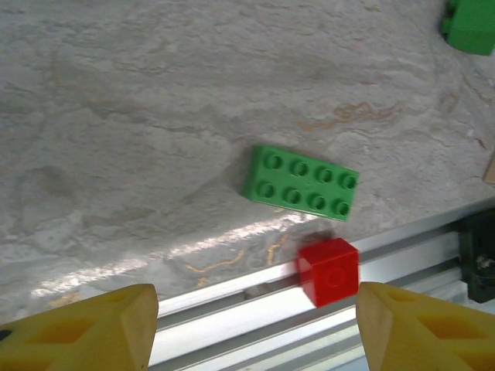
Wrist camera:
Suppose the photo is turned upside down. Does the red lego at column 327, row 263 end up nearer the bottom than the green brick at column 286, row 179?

no

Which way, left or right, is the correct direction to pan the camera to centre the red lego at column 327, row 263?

right

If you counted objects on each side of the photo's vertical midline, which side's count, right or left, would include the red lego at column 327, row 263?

right

